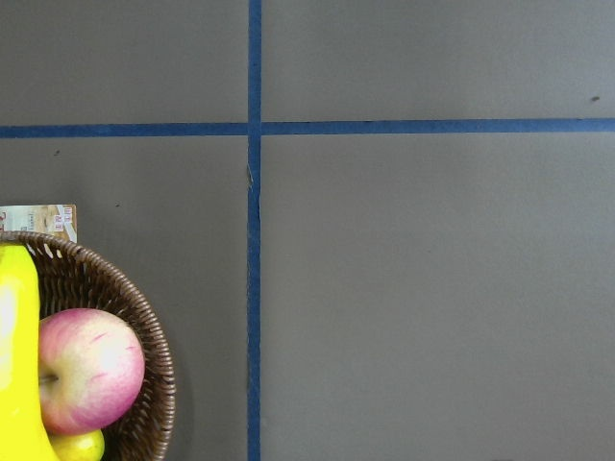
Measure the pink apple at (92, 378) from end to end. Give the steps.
Actual size ≈ 7.5 cm
Edge pixels: (92, 309), (92, 429)
Size in the image = 429 - 309 = 120 px
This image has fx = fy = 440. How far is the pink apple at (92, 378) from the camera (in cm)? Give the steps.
Distance from the camera = focal length * actual size / size in the image = 440 * 7.5 / 120 = 27.5 cm
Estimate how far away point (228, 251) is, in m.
0.350
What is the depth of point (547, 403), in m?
0.340
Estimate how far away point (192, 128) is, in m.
0.351
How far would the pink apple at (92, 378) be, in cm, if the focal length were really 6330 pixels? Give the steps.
Distance from the camera = focal length * actual size / size in the image = 6330 * 7.5 / 120 = 395.6 cm
